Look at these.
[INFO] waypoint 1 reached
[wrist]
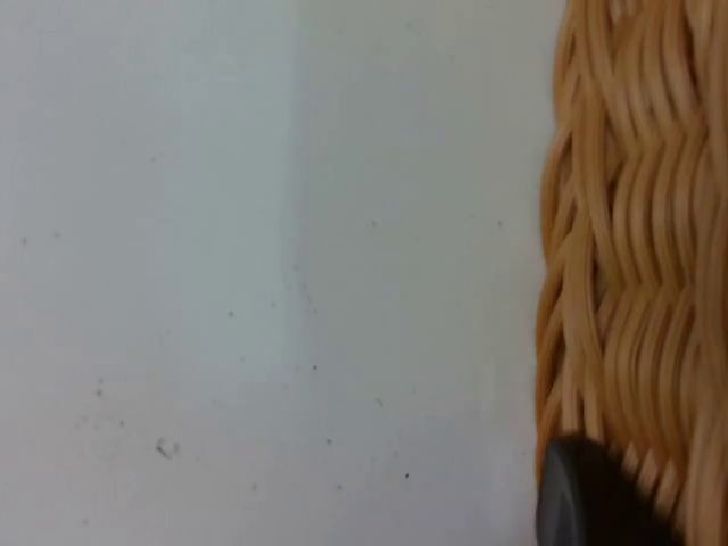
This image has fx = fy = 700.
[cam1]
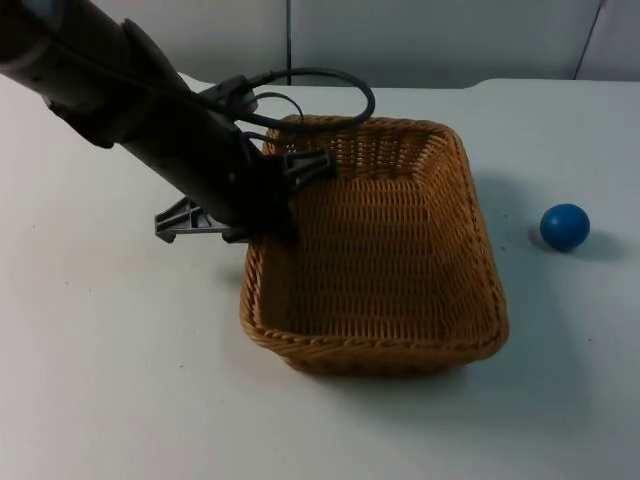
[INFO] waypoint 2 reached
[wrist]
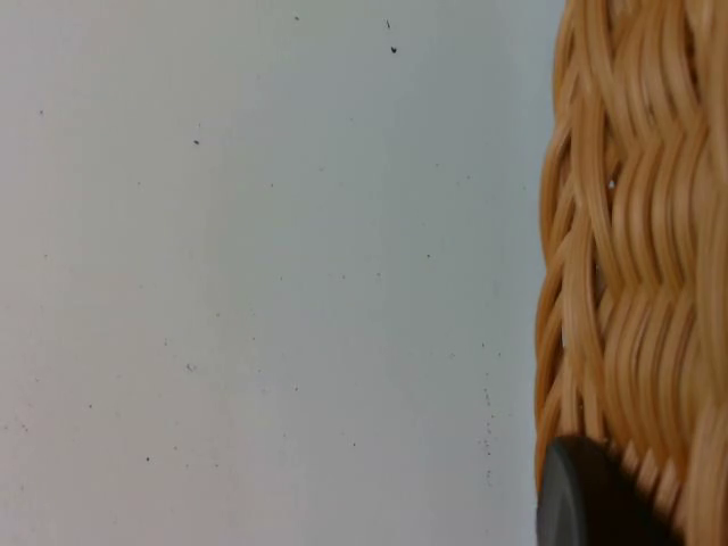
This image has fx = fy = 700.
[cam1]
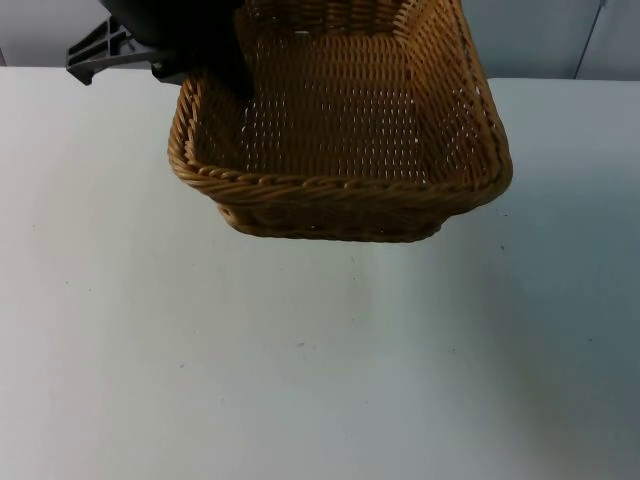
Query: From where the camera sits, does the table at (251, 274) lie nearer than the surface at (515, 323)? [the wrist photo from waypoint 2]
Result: Yes
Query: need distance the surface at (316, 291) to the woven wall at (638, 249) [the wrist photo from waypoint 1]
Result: 5.2 cm
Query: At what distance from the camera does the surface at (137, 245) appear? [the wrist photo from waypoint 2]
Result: 25.0 cm
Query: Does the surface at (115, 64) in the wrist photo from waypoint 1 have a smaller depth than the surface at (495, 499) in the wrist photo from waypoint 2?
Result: Yes
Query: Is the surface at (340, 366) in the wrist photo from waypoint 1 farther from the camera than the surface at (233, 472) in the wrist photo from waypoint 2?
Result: No
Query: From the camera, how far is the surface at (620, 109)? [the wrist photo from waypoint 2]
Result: 10.3 cm
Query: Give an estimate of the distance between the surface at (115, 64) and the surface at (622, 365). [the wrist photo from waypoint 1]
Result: 8.8 cm
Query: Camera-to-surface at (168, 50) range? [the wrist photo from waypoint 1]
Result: 11.0 cm
